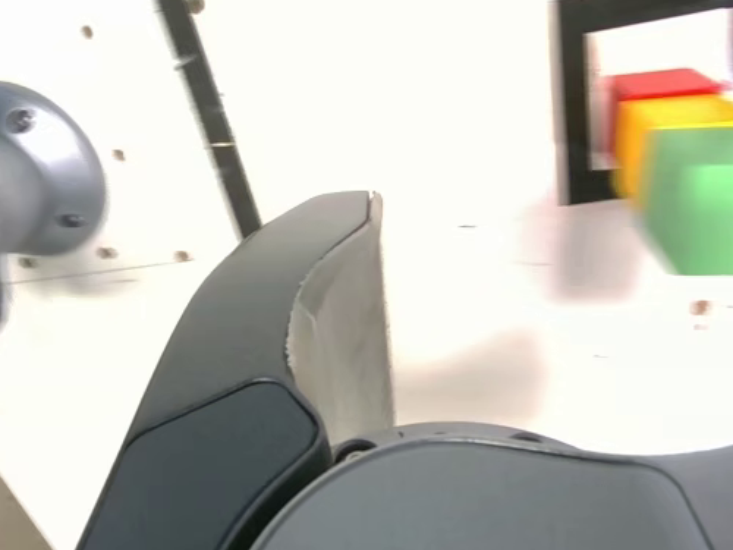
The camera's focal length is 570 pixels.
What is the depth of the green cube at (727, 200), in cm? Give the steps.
Real span ≈ 5.2 cm
Opposite edges: (727, 128), (727, 275)
Apparent span = 275 - 128 = 147 px
Depth = focal length * real span / apparent span = 570 * 5.2 / 147 = 20.2 cm
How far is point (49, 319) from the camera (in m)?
0.394
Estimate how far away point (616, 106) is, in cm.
26.9
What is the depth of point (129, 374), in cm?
41.1
